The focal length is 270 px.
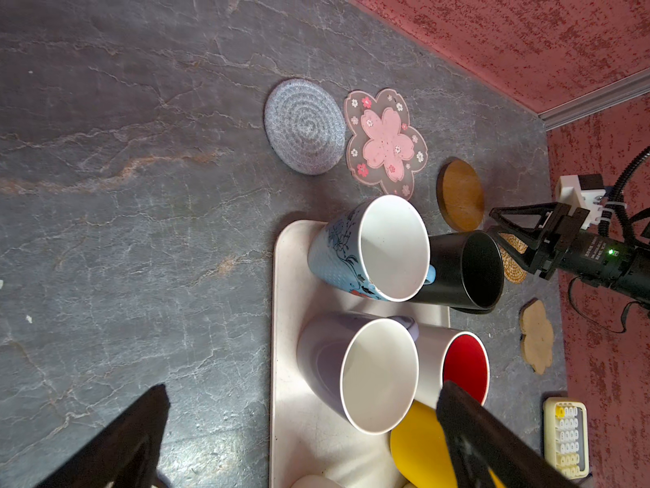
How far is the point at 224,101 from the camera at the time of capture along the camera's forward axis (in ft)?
0.889

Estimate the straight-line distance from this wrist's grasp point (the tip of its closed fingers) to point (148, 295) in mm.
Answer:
189

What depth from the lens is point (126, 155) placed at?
0.721ft

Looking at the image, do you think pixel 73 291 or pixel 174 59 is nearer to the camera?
pixel 73 291

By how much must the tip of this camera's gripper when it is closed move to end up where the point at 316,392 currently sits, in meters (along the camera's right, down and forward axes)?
(-0.001, 0.080, 0.162)

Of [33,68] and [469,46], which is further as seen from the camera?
[469,46]

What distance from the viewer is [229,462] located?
0.796 ft

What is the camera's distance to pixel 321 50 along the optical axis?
0.346 metres

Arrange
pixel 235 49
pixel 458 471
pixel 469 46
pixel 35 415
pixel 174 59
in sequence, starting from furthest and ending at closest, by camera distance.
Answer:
1. pixel 469 46
2. pixel 235 49
3. pixel 174 59
4. pixel 35 415
5. pixel 458 471

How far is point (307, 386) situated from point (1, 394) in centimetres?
23.8

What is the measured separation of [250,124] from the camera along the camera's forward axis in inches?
11.16

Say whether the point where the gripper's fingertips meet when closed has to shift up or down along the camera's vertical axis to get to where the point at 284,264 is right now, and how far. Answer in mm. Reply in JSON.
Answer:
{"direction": "up", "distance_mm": 30}

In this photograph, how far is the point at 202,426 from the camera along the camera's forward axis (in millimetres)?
234

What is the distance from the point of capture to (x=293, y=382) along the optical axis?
0.281m

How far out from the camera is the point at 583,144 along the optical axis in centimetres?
67.7

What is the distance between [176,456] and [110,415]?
6.3 centimetres

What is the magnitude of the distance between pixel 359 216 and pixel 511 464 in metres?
0.166

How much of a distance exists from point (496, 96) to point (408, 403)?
0.581 metres

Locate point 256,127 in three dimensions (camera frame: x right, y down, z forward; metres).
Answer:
(-0.074, -0.117, 0.287)

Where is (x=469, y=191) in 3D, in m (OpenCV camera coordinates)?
(0.235, -0.081, 0.472)

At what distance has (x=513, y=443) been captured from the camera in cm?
7.1

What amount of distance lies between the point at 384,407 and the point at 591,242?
34.4cm

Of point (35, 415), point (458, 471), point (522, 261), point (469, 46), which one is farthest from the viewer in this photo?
point (469, 46)

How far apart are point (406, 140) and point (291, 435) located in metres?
0.381

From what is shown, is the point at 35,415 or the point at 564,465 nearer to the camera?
the point at 35,415

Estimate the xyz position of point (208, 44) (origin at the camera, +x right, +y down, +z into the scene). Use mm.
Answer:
(-119, -189, 267)

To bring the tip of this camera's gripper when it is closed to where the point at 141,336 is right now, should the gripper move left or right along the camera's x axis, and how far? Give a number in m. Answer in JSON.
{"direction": "left", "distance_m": 0.144}
